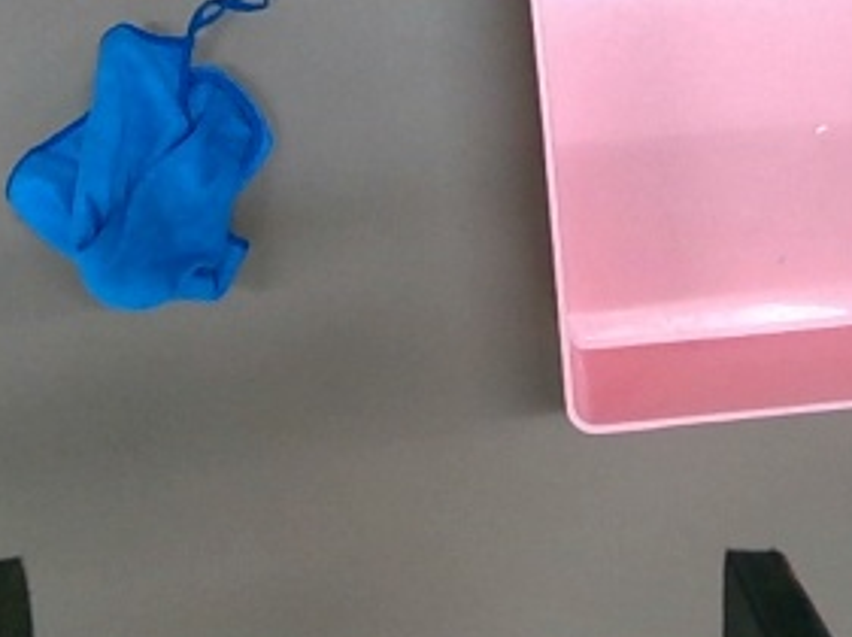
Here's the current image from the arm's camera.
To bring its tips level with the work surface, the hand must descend 19.2 in.
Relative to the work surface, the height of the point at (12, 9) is 0.0 in.
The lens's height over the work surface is 25.2 in.
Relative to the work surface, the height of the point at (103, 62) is 0.7 in.
